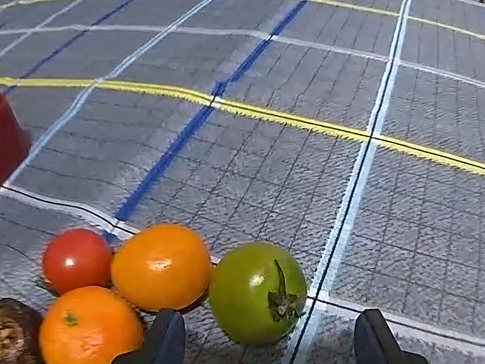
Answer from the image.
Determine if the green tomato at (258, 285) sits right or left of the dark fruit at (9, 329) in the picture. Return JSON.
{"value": "right"}
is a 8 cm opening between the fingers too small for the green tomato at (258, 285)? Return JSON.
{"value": false}
